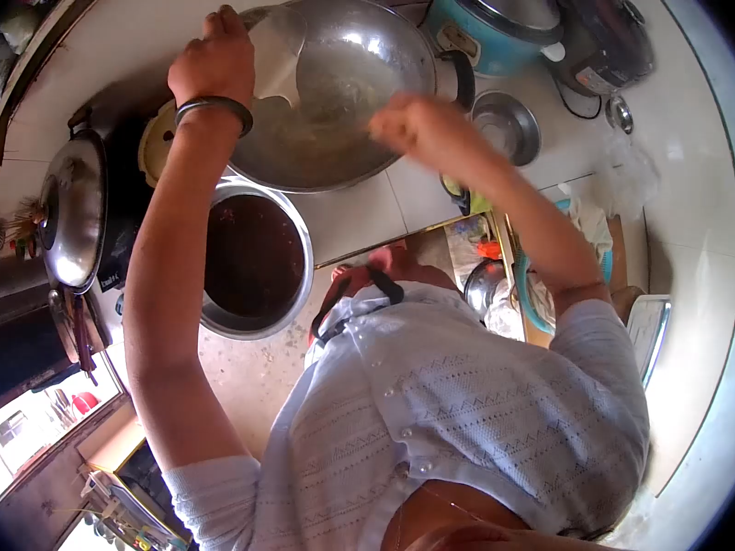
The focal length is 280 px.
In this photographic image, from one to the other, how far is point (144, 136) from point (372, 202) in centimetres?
54.1

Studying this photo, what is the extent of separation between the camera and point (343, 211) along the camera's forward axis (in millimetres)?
555

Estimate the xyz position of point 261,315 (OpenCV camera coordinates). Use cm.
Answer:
(-21.3, 8.1, 53.7)

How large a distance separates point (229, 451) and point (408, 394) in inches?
6.67

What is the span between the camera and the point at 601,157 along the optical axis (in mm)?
541

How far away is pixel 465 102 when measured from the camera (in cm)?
29.8

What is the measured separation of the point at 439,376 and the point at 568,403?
4.44 inches

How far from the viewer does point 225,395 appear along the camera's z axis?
160.5cm

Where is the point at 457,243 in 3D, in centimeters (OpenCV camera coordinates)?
(46.0, -16.2, 138.6)

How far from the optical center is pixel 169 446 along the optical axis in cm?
15.7

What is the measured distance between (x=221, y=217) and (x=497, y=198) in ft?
1.632

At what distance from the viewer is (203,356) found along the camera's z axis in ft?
5.349

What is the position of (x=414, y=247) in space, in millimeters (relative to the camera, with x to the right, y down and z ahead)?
(244, -145, 1456)

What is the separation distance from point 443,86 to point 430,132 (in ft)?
0.491

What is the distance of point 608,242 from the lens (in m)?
0.466

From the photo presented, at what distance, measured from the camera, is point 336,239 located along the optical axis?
56.5 cm

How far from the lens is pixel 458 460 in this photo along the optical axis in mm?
165
